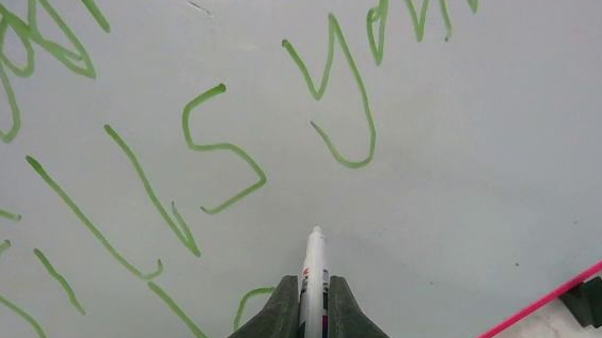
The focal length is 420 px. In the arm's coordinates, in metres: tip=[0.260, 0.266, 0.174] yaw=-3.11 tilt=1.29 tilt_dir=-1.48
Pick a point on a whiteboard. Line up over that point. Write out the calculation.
Whiteboard: pixel (475, 149)
Going straight down, the gripper lands at: (317, 288)
Offset right in the image ≈ 0.069 m
Offset up in the image ≈ 0.081 m
Image right, in the arm's axes = (cos(yaw), sin(yaw)) = (cos(-3.11), sin(-3.11)) = (-1.000, -0.032)
Image up, in the arm's axes = (-sin(yaw), cos(yaw)) = (0.032, -1.000)
Move = offset right * image right + offset up * image up = 0.069 * (-1.000, -0.032) + 0.081 * (0.032, -1.000) = (-0.066, -0.083) m
New position = tip + move = (0.260, 0.266) + (-0.066, -0.083) = (0.194, 0.183) m
Distance to move = sqrt((-0.066)^2 + (-0.083)^2) = 0.106 m
Already lined up (within 0.02 m)? 0.106 >= 0.02, so no
